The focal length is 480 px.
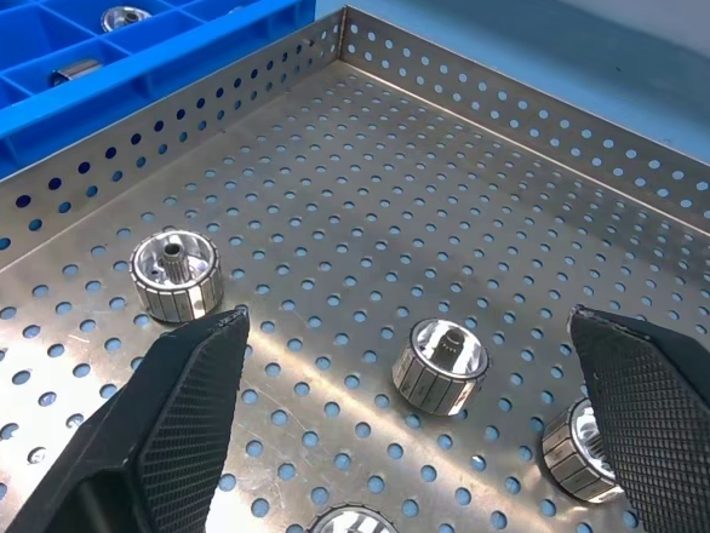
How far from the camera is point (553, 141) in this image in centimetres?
36.8

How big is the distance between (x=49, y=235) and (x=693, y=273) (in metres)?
0.393

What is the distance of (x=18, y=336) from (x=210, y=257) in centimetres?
9.0

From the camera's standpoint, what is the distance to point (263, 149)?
1.062 ft

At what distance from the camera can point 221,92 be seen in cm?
31.1

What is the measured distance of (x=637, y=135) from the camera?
13.27 inches

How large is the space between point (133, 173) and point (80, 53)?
9.0cm

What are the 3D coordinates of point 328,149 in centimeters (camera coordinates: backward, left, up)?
(-33.7, 1.8, 8.2)

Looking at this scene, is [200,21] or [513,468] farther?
[200,21]

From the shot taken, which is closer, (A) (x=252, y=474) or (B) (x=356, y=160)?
(A) (x=252, y=474)

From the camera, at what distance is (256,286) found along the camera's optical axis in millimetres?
251

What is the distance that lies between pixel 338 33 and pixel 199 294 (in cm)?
27.7

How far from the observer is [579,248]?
0.316m

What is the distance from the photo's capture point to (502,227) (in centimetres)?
31.6

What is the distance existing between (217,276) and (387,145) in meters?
0.176

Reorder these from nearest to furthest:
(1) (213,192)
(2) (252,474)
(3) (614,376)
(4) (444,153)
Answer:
(3) (614,376) < (2) (252,474) < (1) (213,192) < (4) (444,153)

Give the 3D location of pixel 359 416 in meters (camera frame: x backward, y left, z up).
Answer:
(-0.213, -0.002, -0.067)

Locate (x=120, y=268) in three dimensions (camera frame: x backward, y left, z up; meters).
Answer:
(-0.244, 0.120, -0.001)

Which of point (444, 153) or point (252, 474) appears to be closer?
point (252, 474)

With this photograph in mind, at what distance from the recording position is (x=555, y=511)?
199mm

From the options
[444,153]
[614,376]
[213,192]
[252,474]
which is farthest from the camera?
[444,153]

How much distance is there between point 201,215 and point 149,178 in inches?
1.70

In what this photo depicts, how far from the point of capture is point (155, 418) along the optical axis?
0.204 ft
